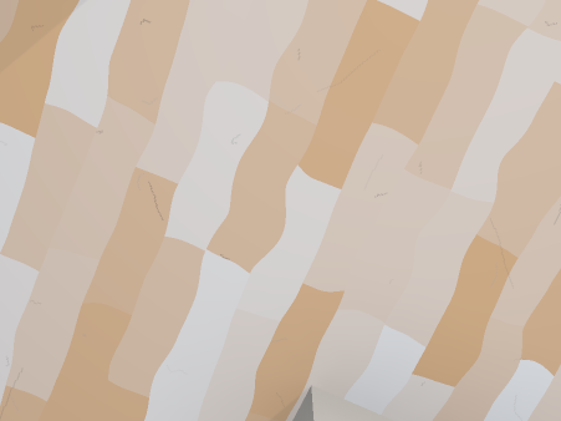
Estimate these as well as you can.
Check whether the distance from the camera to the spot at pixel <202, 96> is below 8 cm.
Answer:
No
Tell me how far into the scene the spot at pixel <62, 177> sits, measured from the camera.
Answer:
16.3 cm
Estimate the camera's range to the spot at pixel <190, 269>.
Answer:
16.8 cm
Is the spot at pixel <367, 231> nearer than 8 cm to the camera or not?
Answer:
No
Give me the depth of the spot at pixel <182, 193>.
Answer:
16.4 cm
